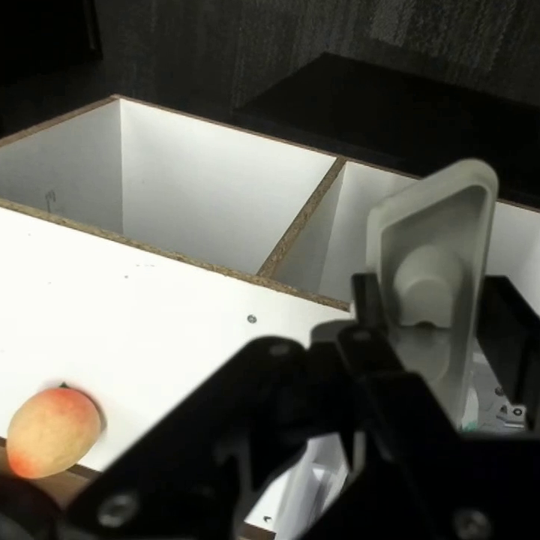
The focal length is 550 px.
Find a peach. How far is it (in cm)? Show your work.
Position in the image: (57, 422)
Edge pixels: (21, 405), (77, 461)
Span in the image = √((77 - 21)² + (461 - 405)²) = 79 px
Physical span ≈ 6.9 cm
Distance = focal length · physical span / span in the image = 550 · 6.9 / 79 = 48.0 cm
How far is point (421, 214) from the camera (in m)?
0.162
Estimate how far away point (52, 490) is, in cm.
77.2
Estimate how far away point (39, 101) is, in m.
1.294
